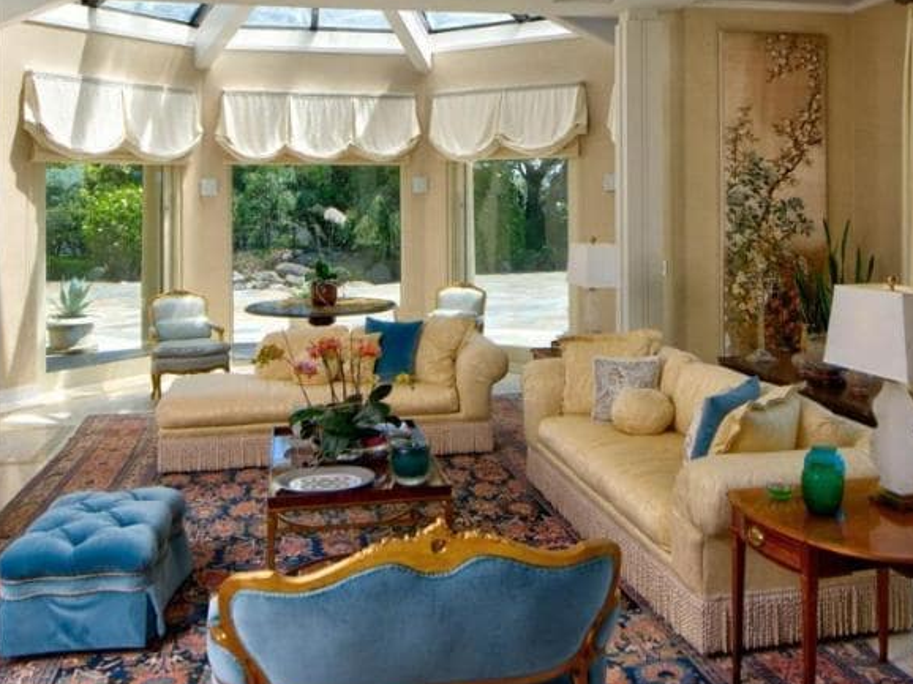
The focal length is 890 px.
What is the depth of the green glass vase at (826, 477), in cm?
286.9
